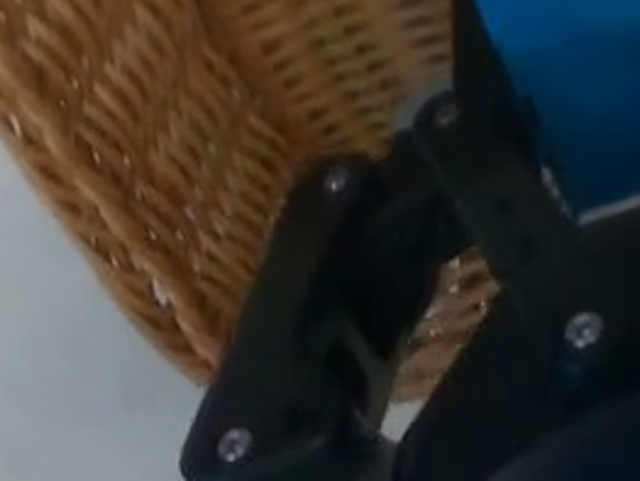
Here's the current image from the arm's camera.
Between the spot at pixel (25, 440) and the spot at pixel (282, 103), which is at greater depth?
spot at pixel (25, 440)
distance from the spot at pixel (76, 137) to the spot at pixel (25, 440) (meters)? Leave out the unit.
0.180
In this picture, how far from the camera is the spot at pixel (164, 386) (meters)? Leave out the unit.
0.447
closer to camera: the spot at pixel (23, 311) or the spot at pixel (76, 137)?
spot at pixel (76, 137)
